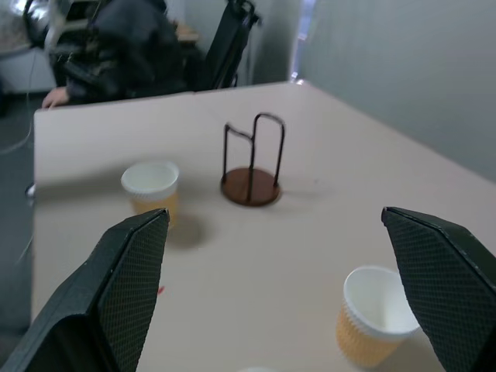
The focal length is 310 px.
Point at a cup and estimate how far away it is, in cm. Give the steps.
Location: (377, 323)
Edge pixels: (353, 270), (387, 357)
Size in pixels = √((387 − 353)² + (357 − 270)²) = 93 px
Physical size ≈ 8.4 cm
Depth = focal length × physical size ÷ size in pixels = 310 × 8.4 ÷ 93 = 28.0 cm
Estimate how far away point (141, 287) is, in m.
0.08
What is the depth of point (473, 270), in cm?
6.5
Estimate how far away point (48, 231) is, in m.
0.42
